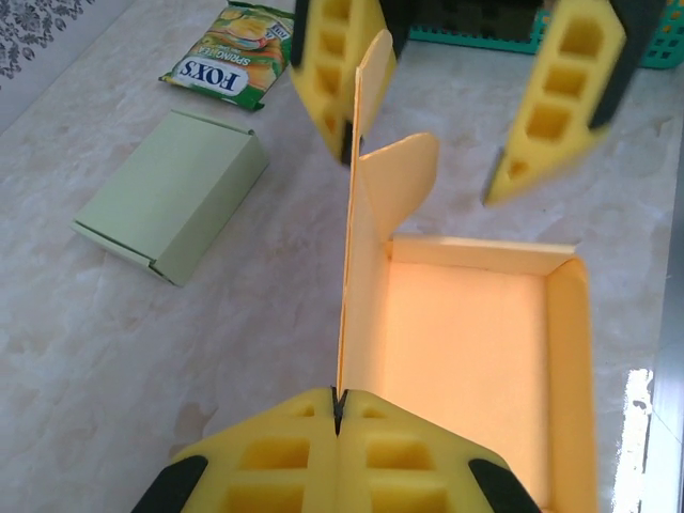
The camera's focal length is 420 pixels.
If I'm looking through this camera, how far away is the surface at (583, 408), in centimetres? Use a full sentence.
From where the picture was taken, the surface at (583, 408) is about 21.7 cm away.
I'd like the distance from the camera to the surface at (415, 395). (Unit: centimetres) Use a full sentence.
Measured from the camera, the surface at (415, 395) is 25.5 cm away.
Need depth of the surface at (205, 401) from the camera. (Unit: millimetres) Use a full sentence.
The depth of the surface at (205, 401) is 308 mm.
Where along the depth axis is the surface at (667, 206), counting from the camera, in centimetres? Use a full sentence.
Along the camera's viewing axis, the surface at (667, 206) is 32.1 cm out.
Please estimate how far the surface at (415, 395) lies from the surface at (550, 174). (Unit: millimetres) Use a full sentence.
The surface at (550, 174) lies at a distance from the surface at (415, 395) of about 166 mm.
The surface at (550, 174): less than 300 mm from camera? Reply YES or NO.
YES
